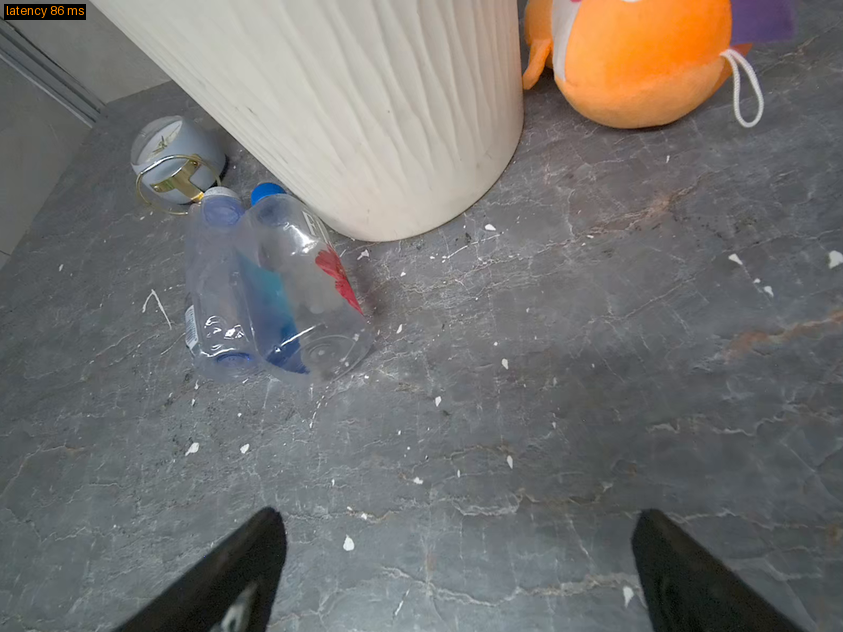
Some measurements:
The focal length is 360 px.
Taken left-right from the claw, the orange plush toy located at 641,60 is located 11 cm to the right.
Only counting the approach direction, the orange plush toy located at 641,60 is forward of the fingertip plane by 18 cm.
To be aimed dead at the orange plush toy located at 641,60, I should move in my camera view up.
